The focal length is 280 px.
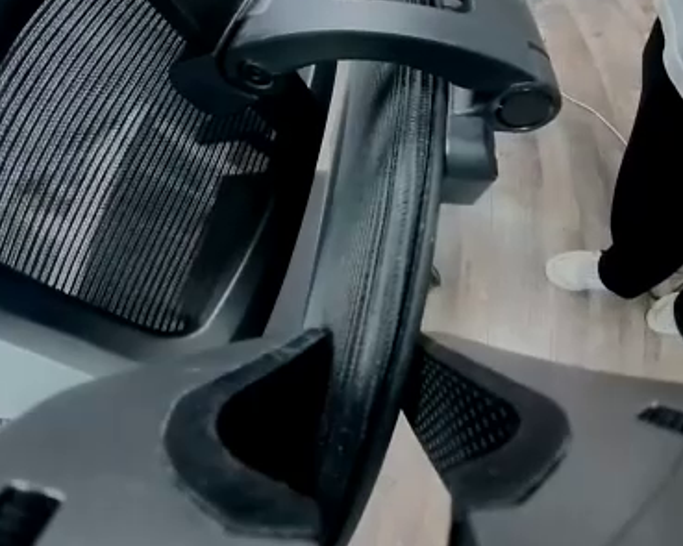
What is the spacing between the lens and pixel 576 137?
2.183 ft

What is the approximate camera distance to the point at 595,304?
23.63 inches

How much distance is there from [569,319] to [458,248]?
1.243 ft

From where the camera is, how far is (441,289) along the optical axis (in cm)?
83.5

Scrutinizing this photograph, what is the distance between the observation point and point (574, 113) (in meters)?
0.667

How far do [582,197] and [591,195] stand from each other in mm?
33

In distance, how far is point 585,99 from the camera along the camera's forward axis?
646mm

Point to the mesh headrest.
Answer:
(104, 160)

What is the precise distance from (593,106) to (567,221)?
465 mm

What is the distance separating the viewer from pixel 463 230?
824mm

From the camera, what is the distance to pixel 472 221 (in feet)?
2.670

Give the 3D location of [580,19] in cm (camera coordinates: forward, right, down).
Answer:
(63.0, 105.3, -104.0)

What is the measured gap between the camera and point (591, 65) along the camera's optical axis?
2.057ft

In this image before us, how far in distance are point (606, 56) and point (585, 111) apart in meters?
0.338

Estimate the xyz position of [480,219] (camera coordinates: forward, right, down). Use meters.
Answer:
(0.804, 0.436, -0.155)
